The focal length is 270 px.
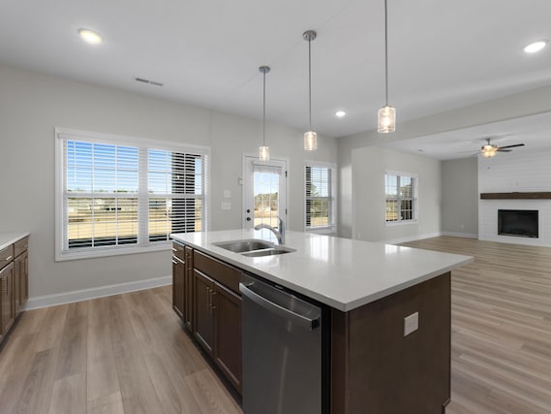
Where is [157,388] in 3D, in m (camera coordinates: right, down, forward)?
(-0.79, 1.23, 1.88)

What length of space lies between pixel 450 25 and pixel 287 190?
3639 mm

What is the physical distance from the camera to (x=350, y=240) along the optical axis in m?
2.45

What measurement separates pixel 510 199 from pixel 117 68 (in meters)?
9.76

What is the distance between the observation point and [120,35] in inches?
101

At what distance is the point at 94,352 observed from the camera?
91.6 inches

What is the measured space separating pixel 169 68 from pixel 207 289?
2.58 metres

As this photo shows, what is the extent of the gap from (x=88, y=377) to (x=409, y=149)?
8043 millimetres

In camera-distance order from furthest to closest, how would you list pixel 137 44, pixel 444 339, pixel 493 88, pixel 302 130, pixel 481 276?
pixel 302 130, pixel 481 276, pixel 493 88, pixel 137 44, pixel 444 339

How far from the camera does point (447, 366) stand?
1.55m

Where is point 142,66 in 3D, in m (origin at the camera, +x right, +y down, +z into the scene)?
(-1.49, -1.59, 3.15)

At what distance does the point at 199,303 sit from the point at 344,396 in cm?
150

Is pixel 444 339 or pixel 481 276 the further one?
pixel 481 276

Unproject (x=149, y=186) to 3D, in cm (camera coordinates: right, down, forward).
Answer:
(-183, -29, 406)

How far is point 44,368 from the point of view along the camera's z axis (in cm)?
211

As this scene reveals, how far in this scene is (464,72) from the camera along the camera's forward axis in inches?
124

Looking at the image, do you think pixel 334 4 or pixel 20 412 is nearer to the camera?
pixel 20 412

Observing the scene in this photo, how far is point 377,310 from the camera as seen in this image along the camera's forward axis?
1134 millimetres

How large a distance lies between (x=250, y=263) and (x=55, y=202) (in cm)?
316

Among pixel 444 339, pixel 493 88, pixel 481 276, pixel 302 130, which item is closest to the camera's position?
pixel 444 339

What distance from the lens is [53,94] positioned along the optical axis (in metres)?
3.43

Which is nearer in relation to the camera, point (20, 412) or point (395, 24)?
point (20, 412)

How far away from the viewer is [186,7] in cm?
220
